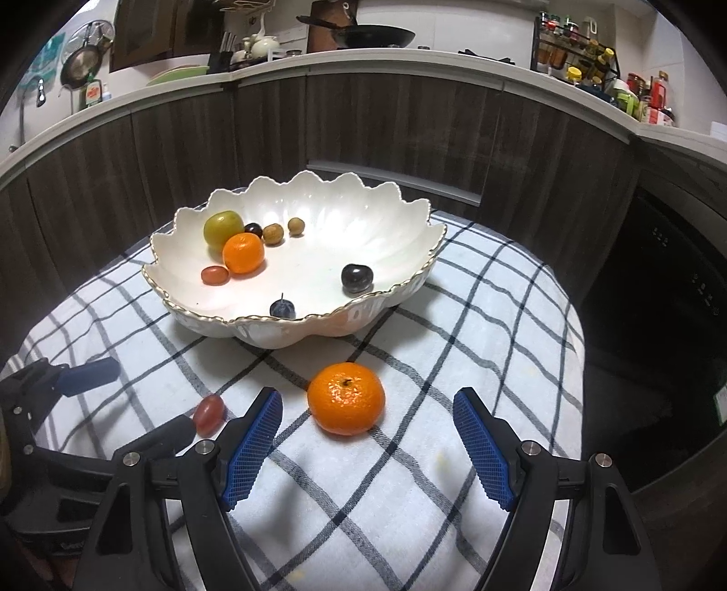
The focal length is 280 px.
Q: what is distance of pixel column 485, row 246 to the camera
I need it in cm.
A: I'd estimate 34.7 cm.
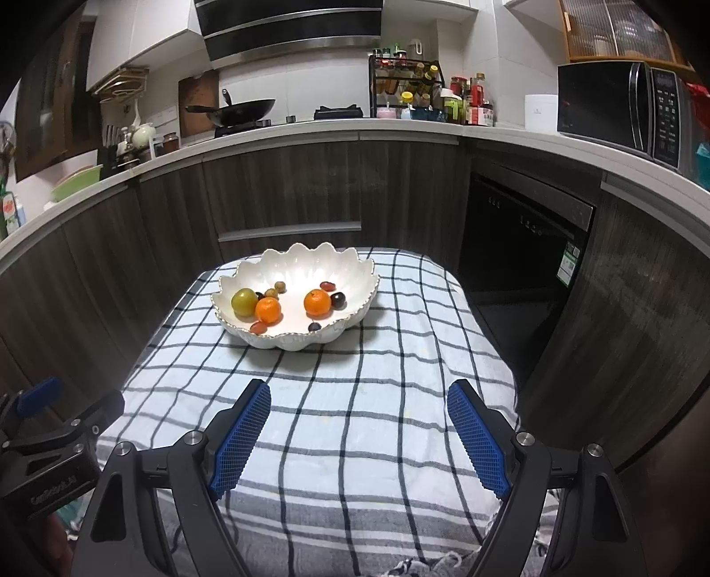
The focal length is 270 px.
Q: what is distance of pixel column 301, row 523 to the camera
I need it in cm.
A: I'd estimate 20.0 cm.
